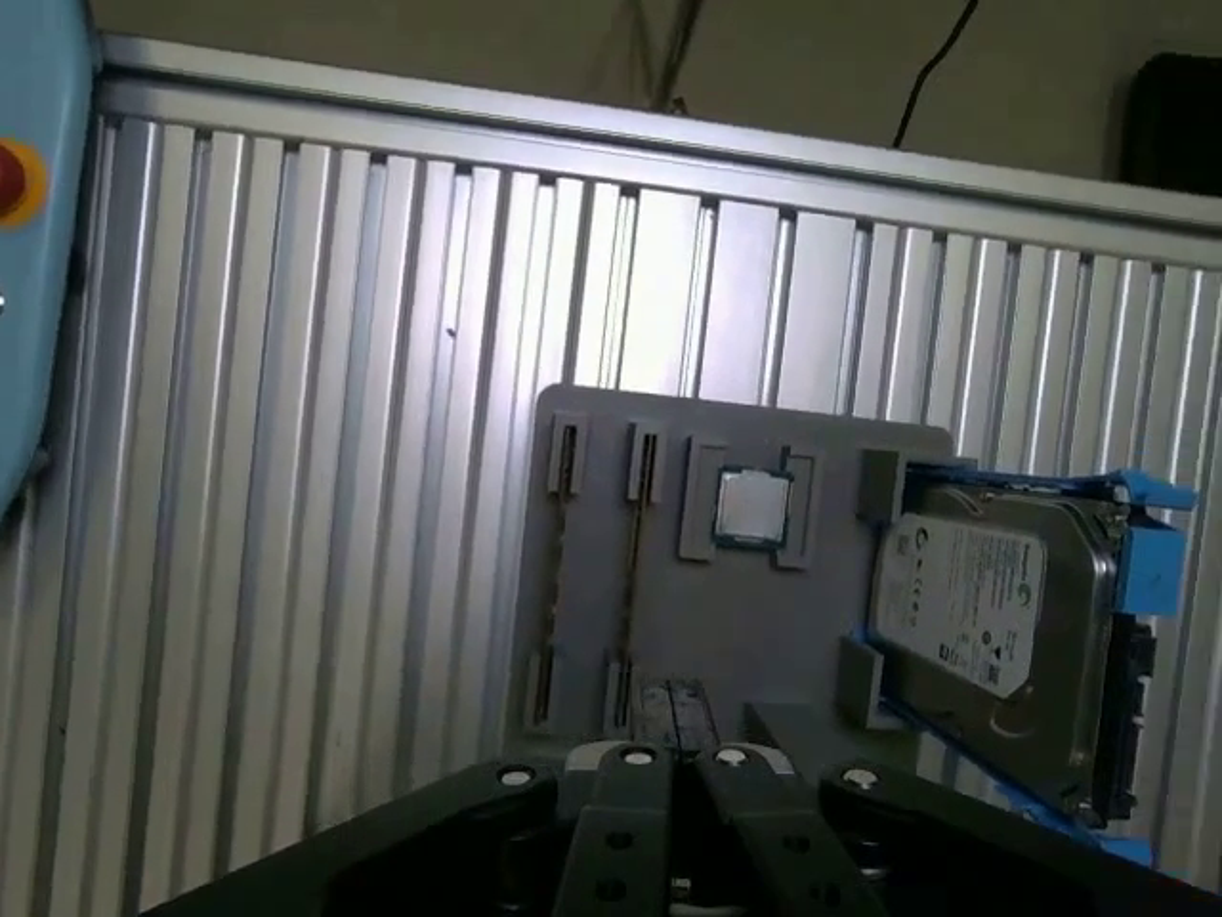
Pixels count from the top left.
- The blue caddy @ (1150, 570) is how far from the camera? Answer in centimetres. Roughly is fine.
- It's roughly 22 cm from the lens.
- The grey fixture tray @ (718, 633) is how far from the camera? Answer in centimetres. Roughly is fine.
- It's roughly 36 cm from the lens.
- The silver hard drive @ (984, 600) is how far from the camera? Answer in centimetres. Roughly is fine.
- It's roughly 28 cm from the lens.
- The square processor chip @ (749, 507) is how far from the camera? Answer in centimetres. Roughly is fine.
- It's roughly 35 cm from the lens.
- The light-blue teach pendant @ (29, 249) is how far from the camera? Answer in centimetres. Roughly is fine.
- It's roughly 31 cm from the lens.
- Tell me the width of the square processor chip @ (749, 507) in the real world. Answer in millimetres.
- About 33 mm, judging by the image.
